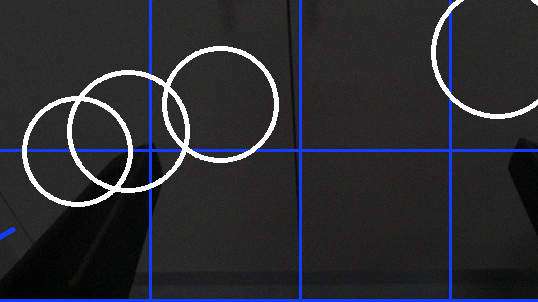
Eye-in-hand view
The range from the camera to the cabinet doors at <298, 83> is 0.51 m.
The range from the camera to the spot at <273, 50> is 0.49 m.
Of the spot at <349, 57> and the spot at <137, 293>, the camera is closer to the spot at <349, 57>.
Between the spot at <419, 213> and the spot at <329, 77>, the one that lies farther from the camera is the spot at <419, 213>.
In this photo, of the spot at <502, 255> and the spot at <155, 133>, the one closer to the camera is the spot at <155, 133>.
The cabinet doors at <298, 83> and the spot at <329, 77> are 0.03 m apart.
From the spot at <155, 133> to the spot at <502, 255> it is 0.52 m.
